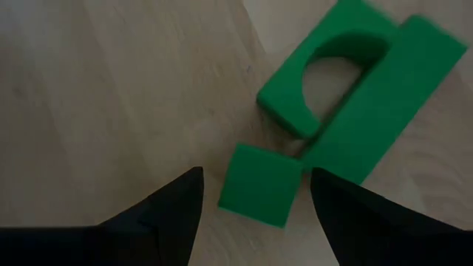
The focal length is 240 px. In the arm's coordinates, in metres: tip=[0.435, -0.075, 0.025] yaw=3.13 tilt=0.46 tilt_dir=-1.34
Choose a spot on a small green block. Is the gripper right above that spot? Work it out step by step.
Small green block: pixel (258, 184)
Spot straight below the gripper: (260, 176)
Error right in the picture ≈ -0.001 m
Error up in the picture ≈ -0.002 m
Picture right, in the arm's axes = (cos(yaw), sin(yaw)) = (cos(3.13), sin(3.13)) = (-1.000, 0.012)
Picture up, in the arm's axes = (-sin(yaw), cos(yaw)) = (-0.012, -1.000)
Move = error right × picture right + error up × picture up = -0.001 × (-1.000, 0.012) + (-0.002) × (-0.012, -1.000) = (0.001, 0.002) m
Goal = tip + move = (0.435, -0.075) + (0.001, 0.002) = (0.436, -0.073) m
Distance to move = √(0.001² + 0.002²) = 0.002 m
Lined up (within 0.02 m)? 0.002 < 0.02, so yes
